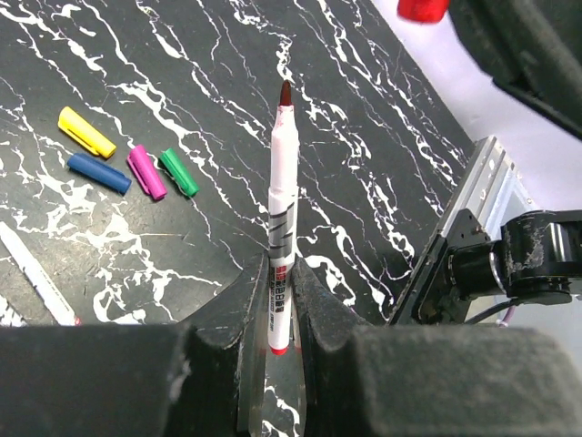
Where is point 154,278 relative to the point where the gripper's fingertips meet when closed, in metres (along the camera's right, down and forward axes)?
(-0.093, 0.023, 0.109)

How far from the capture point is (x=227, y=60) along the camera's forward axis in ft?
1.15

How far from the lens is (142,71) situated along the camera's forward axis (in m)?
0.30

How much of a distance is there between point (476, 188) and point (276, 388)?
42.8 centimetres

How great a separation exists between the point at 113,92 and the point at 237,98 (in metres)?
0.11

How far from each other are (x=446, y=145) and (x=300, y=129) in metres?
0.27

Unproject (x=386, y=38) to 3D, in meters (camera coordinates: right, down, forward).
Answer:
(0.147, -0.264, 0.513)

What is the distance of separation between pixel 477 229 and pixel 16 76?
528 mm

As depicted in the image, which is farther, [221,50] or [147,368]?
[221,50]

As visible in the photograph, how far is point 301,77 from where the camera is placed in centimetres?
39.7

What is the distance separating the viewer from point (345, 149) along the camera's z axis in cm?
40.4

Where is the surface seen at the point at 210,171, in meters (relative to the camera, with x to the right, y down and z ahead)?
(-0.063, -0.042, 0.306)

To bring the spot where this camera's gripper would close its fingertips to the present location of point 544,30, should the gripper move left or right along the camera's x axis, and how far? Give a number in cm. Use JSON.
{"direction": "right", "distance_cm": 6.4}

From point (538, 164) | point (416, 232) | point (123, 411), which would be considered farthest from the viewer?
point (538, 164)

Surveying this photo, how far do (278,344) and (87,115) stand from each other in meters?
0.22

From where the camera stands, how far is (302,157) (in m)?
0.37

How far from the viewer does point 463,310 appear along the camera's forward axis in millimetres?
428

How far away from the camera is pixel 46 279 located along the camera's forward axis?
0.710 feet

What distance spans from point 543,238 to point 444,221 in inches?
5.43

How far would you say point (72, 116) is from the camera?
24.8 cm

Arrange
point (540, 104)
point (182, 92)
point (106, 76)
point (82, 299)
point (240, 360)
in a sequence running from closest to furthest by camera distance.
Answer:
point (240, 360) < point (540, 104) < point (82, 299) < point (106, 76) < point (182, 92)

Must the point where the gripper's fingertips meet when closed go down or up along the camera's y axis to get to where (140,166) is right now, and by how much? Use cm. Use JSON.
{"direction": "up", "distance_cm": 6.0}

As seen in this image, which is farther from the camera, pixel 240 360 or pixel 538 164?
pixel 538 164

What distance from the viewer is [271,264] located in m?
0.14

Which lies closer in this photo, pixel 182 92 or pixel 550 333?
pixel 182 92

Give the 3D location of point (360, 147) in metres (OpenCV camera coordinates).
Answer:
(0.089, -0.085, 0.419)

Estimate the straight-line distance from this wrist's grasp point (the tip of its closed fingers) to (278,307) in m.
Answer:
0.02
